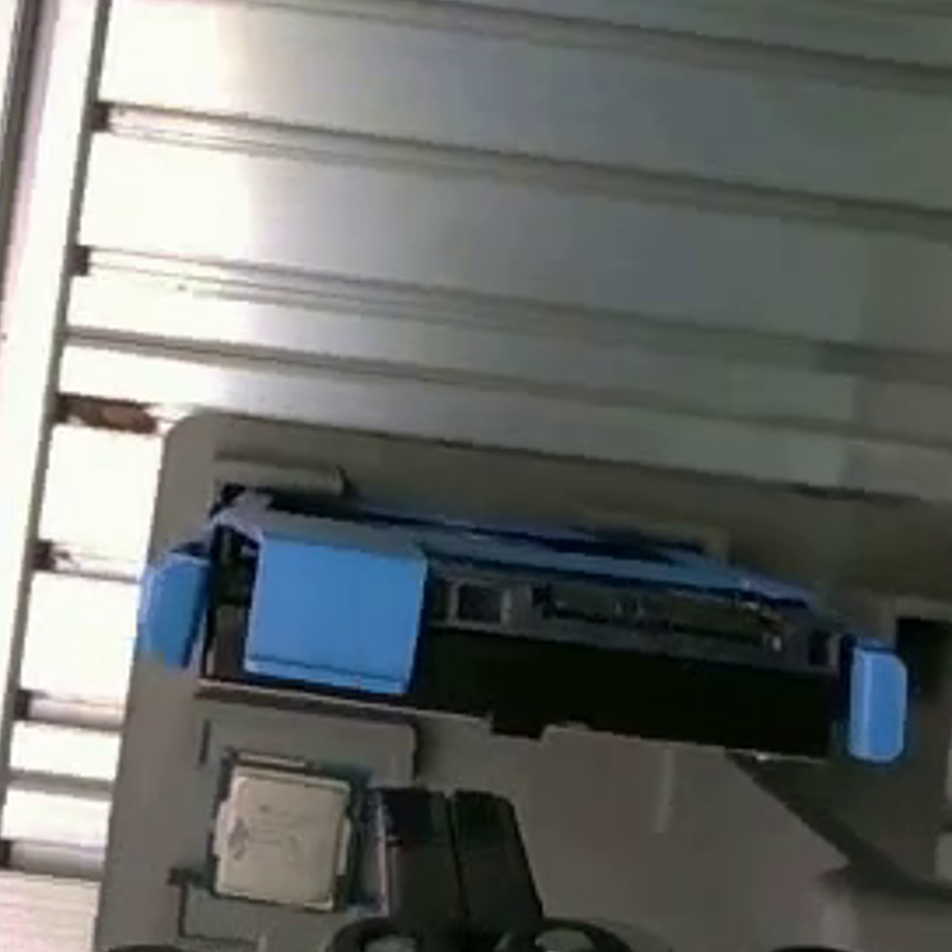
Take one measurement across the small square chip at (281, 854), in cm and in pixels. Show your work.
Actual size ≈ 3.4 cm
Edge pixels: (276, 905), (290, 769)
Size in pixels = √((290 − 276)² + (905 − 769)²) = 137 px
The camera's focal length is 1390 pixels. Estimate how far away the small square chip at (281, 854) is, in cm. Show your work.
Depth = focal length × actual size ÷ size in pixels = 1390 × 3.4 ÷ 137 = 34.5 cm
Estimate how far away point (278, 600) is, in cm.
21.3
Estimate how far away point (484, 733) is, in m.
0.363
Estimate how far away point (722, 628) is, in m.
0.220
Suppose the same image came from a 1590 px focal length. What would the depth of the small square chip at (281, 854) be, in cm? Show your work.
Depth = focal length × actual size ÷ size in pixels = 1590 × 3.4 ÷ 137 = 39.5 cm
